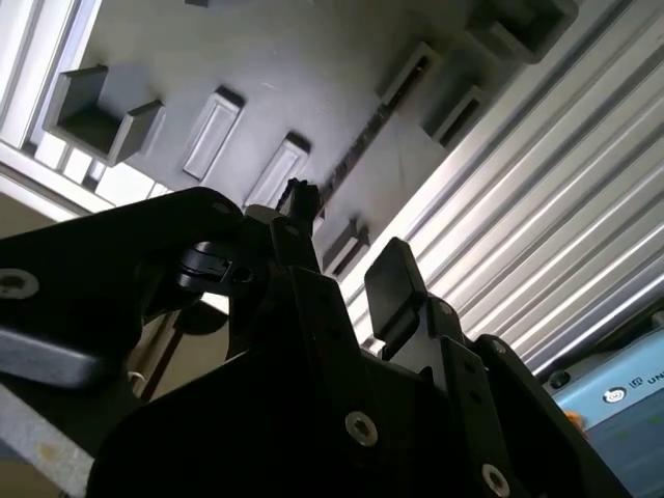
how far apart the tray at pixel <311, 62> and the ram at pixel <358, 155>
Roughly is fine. 6 cm
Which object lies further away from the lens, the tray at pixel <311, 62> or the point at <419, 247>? The point at <419, 247>
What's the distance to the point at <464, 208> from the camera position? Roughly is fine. 28 cm
